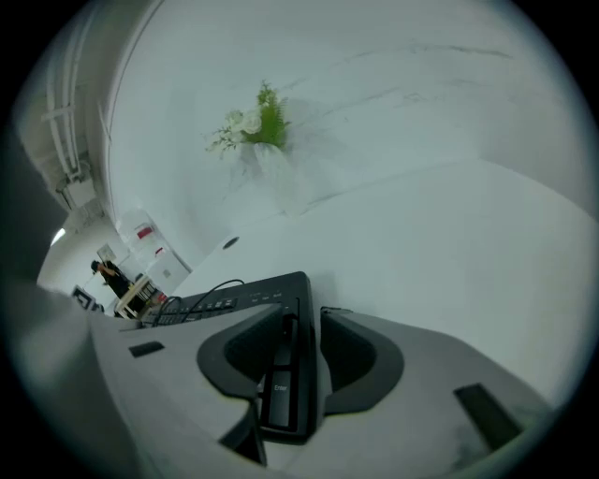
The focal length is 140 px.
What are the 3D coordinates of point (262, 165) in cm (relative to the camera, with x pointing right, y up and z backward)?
(-9.2, 17.7, -31.6)

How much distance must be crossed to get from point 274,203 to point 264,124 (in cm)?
24.2

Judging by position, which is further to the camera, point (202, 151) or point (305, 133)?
point (202, 151)

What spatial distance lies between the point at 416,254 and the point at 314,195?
1.030 ft

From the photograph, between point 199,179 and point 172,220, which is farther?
point 172,220

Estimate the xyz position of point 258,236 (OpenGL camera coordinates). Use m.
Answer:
(-0.118, 0.004, -0.392)

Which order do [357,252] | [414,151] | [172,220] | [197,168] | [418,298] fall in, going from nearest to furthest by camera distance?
[418,298]
[357,252]
[414,151]
[197,168]
[172,220]

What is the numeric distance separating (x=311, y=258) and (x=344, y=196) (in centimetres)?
21.2

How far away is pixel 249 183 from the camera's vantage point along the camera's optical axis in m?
0.44

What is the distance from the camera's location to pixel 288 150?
13.57 inches

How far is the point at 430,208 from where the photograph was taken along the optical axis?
0.588ft

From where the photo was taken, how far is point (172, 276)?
966 mm

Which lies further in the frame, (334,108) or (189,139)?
(189,139)

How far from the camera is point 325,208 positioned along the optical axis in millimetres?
344

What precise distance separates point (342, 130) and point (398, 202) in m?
0.22

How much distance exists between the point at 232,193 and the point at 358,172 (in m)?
0.43

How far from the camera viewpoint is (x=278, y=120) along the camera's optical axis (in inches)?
10.23

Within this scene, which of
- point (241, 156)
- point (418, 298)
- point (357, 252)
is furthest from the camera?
point (241, 156)

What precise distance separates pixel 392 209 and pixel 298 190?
0.724 ft

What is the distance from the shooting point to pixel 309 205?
0.40 meters

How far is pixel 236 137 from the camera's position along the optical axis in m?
0.26

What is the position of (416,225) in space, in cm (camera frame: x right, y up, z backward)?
(16.5, 1.7, -16.8)

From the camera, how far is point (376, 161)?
0.30 m
